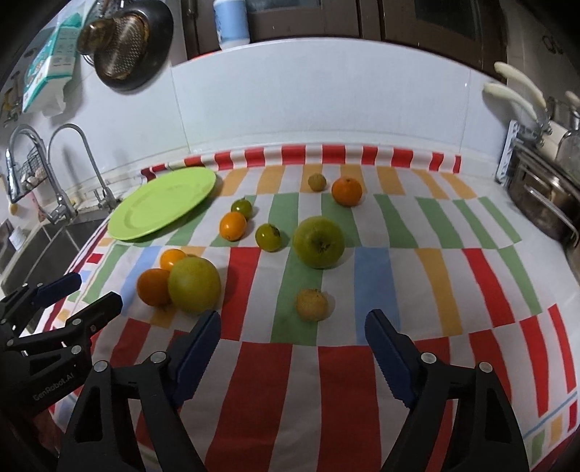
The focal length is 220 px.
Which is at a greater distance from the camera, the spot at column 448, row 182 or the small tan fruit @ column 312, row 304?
The spot at column 448, row 182.
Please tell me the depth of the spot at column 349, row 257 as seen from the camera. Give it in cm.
Approx. 22.8 centimeters.
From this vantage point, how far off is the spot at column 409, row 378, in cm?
Approx. 6.0 centimeters.
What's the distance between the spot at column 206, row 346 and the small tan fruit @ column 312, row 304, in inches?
Approx. 3.8 inches.
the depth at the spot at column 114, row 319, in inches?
Approx. 7.2 inches.
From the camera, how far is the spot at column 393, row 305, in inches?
Approx. 7.1 inches.
